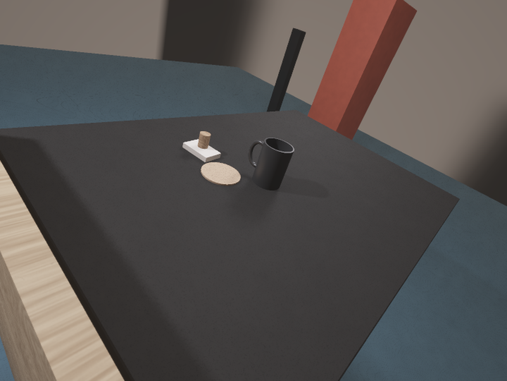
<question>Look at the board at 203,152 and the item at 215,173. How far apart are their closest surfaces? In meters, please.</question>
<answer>0.01</answer>
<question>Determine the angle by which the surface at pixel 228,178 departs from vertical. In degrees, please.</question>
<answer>90</answer>
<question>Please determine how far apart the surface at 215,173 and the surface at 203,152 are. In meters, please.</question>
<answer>0.08</answer>
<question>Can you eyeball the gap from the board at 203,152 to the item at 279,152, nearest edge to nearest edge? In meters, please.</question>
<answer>0.08</answer>
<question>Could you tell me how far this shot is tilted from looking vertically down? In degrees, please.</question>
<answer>58</answer>
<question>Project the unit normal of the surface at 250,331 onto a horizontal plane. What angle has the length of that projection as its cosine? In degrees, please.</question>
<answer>90</answer>
